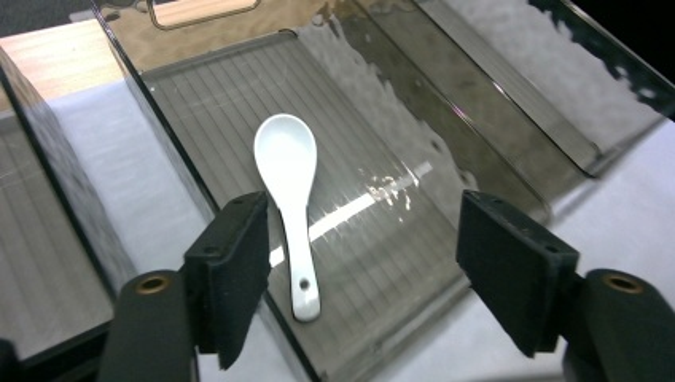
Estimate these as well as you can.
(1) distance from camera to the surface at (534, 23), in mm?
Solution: 331 millimetres
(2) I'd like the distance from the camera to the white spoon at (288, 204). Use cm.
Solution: 22 centimetres
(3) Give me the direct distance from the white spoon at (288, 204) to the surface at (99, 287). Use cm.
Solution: 12 centimetres
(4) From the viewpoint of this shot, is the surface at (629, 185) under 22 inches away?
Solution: Yes
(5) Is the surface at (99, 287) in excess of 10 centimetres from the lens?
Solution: Yes
